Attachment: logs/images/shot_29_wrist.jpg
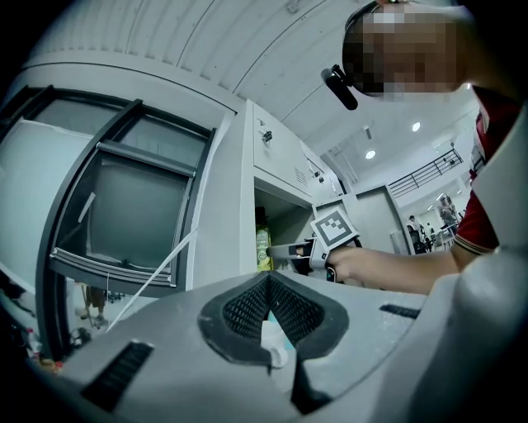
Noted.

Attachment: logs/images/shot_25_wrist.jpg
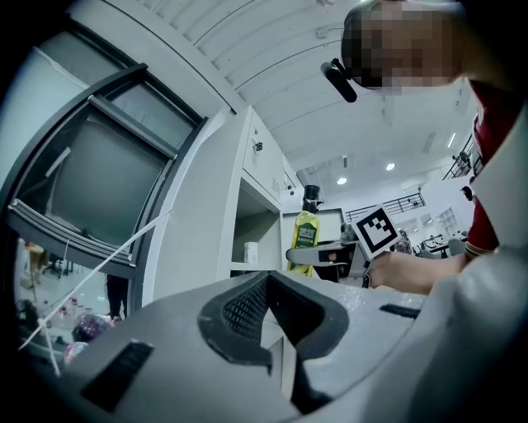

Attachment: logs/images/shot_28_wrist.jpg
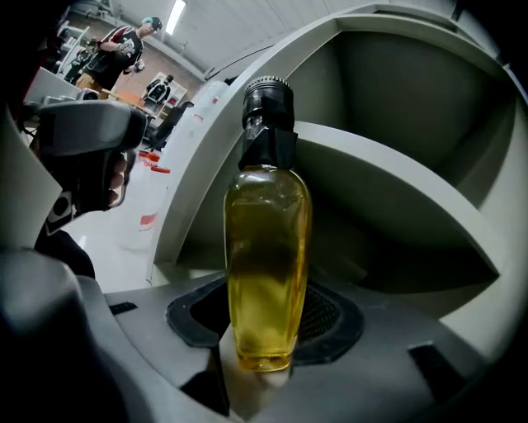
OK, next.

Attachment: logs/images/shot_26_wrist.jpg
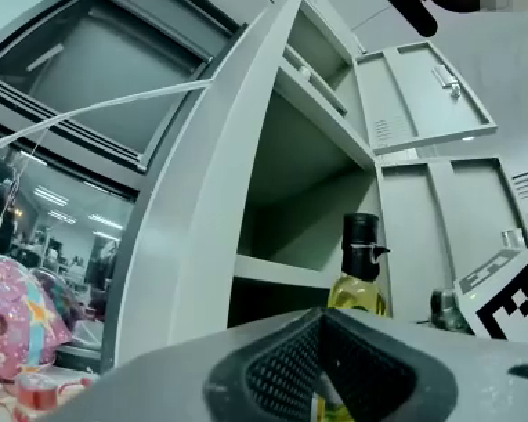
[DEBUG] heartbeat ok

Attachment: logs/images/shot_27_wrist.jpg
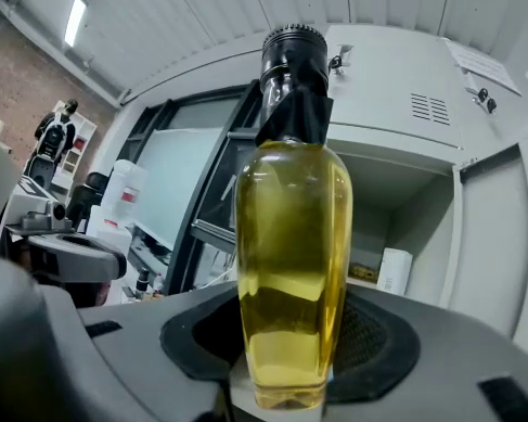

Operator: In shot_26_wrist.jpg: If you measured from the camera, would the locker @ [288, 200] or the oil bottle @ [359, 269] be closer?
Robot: the oil bottle
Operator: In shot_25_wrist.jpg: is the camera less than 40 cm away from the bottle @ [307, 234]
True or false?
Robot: true
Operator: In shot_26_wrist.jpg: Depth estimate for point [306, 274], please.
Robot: 23.6 cm
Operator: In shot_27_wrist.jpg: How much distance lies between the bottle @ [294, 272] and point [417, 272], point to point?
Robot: 32.6 cm
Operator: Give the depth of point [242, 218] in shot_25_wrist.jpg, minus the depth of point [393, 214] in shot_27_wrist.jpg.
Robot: 19.8 cm
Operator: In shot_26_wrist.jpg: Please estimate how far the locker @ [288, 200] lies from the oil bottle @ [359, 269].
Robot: 40.0 cm
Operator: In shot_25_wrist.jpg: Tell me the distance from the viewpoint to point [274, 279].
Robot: 9.6 cm
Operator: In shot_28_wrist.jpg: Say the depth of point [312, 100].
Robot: 16.1 cm
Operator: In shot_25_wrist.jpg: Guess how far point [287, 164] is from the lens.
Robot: 80.7 cm
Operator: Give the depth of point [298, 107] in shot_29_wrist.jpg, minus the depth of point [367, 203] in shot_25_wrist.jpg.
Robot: -364.6 cm
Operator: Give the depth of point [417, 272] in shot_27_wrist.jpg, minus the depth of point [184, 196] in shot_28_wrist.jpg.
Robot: 12.1 cm
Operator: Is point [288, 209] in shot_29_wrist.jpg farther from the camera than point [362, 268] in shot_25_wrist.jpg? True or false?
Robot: true
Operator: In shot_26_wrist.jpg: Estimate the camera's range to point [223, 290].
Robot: 11.5 cm
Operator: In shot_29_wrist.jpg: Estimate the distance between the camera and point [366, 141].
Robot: 373.5 cm
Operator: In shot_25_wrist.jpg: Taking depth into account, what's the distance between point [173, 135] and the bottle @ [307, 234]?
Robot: 148.4 cm
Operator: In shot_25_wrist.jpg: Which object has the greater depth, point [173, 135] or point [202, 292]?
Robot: point [173, 135]
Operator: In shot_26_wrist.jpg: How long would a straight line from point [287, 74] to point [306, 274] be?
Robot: 24.8 cm
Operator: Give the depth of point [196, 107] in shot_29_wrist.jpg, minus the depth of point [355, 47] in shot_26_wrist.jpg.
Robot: 33.2 cm
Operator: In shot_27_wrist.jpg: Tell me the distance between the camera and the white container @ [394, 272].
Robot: 21.1 cm
